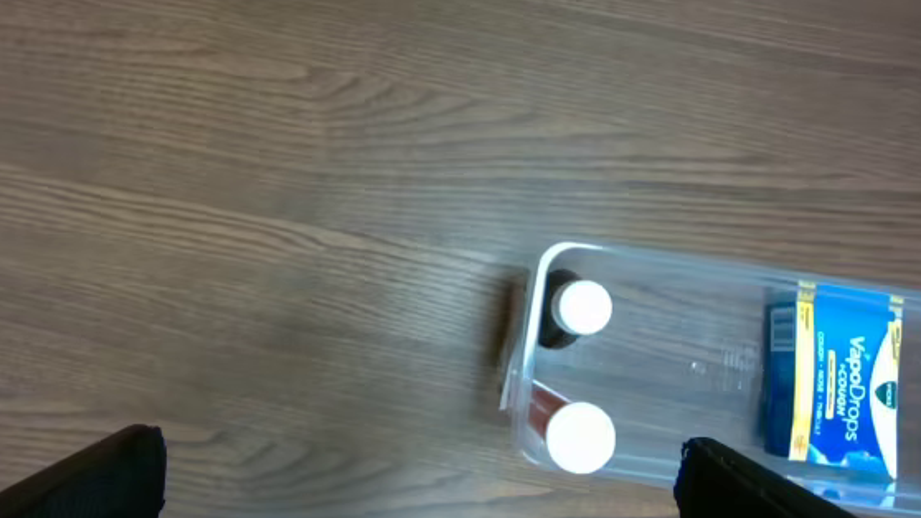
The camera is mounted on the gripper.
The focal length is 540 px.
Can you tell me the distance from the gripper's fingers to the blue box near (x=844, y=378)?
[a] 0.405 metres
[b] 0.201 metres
[a] 0.405 metres

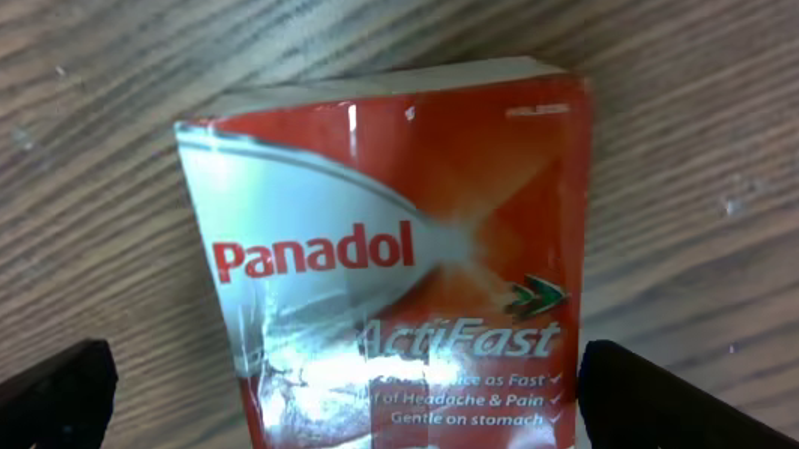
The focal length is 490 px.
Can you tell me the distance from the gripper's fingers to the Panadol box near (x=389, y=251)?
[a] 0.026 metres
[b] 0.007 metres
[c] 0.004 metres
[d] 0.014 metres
[a] 0.026 metres

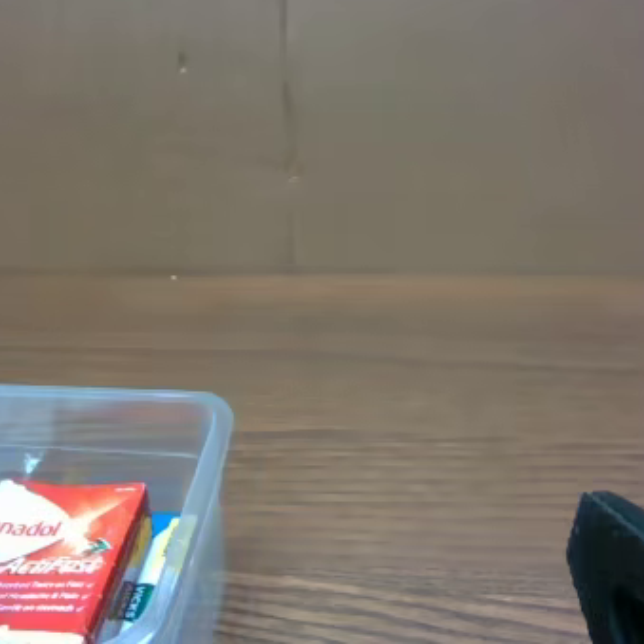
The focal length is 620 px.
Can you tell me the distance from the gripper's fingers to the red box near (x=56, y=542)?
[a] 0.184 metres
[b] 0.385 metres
[a] 0.184 metres

